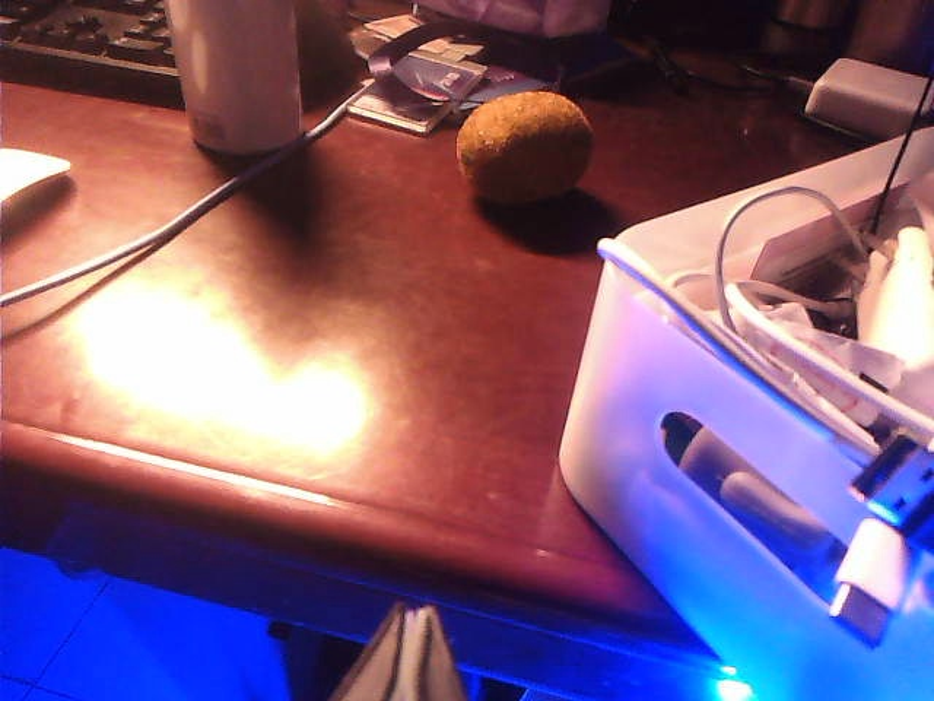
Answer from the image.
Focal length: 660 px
Q1. What translation, sideways and vertical only, points the jaws at the kiwi @ (524, 146), in cm? A rough figure will do.
A1. right 3 cm, up 1 cm

Q2. Estimate the distance between the fingertips and the white bottle @ (234, 72). (in cm) A rough figure will do.
A2. 34 cm

Q3. What is the projected distance from the fingertips to the kiwi @ (524, 146) along the approach direction, in cm? A rough figure will do.
A3. 28 cm

